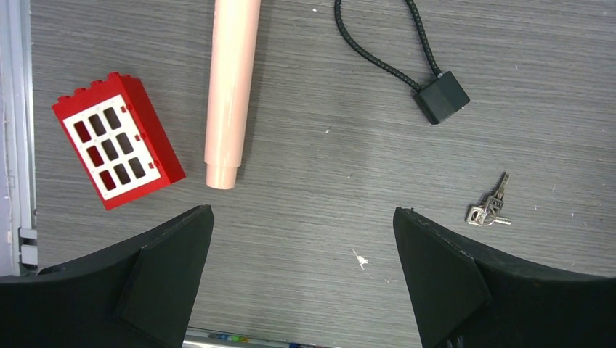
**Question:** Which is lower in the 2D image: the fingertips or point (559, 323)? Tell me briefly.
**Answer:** In the 2D image, point (559, 323) appears lower than the fingertips.

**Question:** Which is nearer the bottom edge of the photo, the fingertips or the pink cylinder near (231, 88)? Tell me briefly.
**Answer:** The fingertips are nearer the bottom of the photo than the pink cylinder near (231, 88).

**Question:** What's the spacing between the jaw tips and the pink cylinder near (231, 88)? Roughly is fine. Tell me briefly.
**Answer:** My estimate: 0.14 m.

